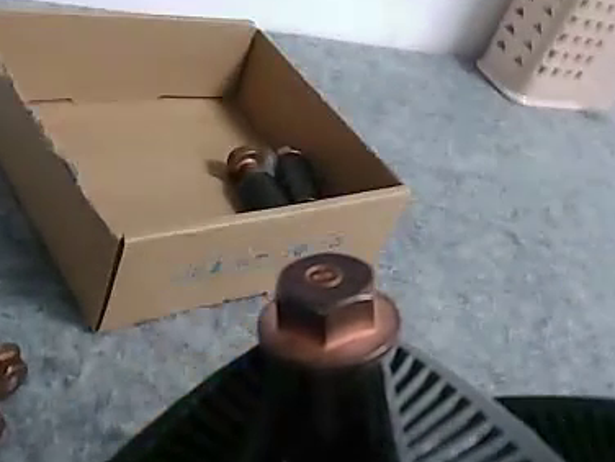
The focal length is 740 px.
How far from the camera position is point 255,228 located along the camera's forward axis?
0.947 ft

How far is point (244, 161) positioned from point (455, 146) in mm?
195

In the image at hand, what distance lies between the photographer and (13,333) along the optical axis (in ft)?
0.891

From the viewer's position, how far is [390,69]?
0.593 metres

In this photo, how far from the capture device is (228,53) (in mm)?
420

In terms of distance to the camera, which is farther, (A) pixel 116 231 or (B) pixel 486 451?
(A) pixel 116 231

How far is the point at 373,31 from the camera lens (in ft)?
1.966

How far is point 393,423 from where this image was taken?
9.9cm

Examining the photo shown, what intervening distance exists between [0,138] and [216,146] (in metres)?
0.115

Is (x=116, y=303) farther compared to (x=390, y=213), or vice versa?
(x=390, y=213)

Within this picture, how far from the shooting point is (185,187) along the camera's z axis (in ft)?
1.222

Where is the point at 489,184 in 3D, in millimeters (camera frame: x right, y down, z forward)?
(126, -32, 505)

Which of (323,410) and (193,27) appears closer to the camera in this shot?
(323,410)

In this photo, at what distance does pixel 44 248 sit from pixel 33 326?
0.138 feet

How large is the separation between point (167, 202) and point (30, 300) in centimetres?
9.1

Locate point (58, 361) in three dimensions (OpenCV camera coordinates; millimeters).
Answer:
(-89, 46, 270)

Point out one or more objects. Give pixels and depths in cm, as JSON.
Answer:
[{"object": "cardboard box", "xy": [247, 267], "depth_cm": 30.4}, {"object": "bolt", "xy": [329, 312], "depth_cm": 10.0}]

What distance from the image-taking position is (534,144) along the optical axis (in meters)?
0.587
